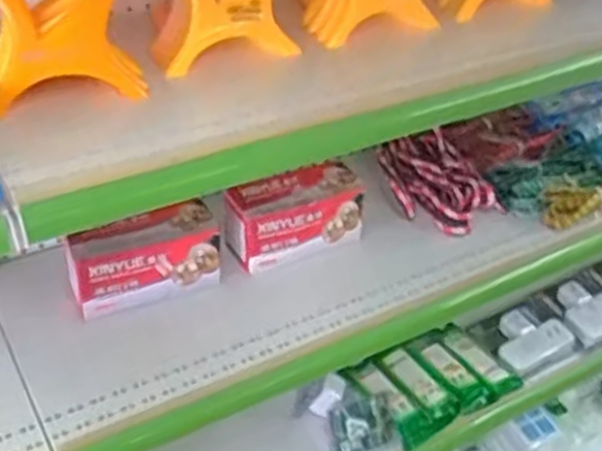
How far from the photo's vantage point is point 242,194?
1.159 metres

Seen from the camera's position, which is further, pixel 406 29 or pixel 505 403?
pixel 505 403

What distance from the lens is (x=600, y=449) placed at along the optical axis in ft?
6.857

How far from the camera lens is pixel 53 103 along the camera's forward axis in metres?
0.804

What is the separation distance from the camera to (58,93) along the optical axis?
31.74 inches

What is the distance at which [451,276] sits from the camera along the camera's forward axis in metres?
1.206

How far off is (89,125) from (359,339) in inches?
17.94

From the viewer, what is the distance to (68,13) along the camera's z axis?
77.8 cm

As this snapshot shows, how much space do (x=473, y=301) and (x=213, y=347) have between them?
1.361 feet

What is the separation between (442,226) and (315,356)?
355mm

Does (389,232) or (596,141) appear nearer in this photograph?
(389,232)

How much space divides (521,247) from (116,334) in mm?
631

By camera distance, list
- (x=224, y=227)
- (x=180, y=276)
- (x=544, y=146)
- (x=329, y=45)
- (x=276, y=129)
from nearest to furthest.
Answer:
(x=276, y=129) < (x=329, y=45) < (x=180, y=276) < (x=224, y=227) < (x=544, y=146)

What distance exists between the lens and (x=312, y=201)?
1.151 m

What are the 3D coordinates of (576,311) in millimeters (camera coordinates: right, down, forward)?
(560, 173, 1650)

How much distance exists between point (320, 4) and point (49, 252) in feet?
1.751

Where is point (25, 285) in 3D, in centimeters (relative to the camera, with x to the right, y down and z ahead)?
(-38.2, 8.3, 110.9)

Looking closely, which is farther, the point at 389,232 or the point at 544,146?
the point at 544,146

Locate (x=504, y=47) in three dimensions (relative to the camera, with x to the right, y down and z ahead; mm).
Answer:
(284, -248, 1112)

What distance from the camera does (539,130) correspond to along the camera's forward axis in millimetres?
1543

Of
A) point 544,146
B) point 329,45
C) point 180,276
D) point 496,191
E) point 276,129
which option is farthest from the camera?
point 544,146

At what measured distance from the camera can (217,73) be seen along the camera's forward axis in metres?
0.900

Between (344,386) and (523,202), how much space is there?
435mm
